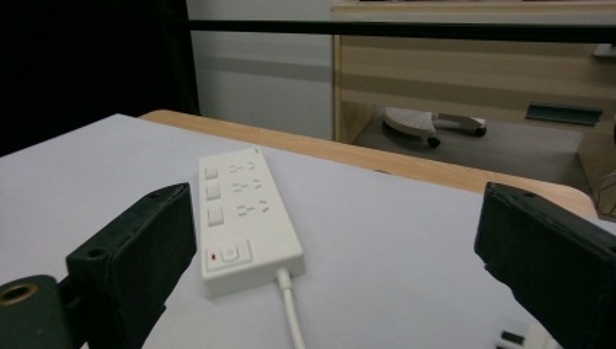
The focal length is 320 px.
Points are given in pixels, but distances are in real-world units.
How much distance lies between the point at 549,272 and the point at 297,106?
5.451ft

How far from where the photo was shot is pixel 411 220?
335 millimetres

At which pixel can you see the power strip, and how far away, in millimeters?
(240, 218), 310 millimeters

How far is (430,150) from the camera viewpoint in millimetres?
1773

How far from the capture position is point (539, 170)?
5.080 ft

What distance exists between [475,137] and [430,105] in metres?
0.702

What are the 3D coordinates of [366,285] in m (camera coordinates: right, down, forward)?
(0.050, 0.094, 0.266)

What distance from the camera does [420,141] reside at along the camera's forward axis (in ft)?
6.133

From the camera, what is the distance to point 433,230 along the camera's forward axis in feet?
1.048

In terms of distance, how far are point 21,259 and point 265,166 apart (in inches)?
10.32

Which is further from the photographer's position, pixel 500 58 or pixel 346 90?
pixel 346 90

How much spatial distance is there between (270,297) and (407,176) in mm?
262

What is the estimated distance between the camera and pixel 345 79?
149.7 cm

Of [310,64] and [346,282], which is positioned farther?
[310,64]

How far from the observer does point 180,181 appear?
16.58 inches

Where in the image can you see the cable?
(291, 311)

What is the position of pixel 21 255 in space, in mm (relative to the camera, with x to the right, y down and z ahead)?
(-287, 81, 315)

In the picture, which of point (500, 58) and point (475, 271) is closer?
point (475, 271)

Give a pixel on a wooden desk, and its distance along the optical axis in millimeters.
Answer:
[471, 66], 1229 millimeters

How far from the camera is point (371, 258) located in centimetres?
29.3
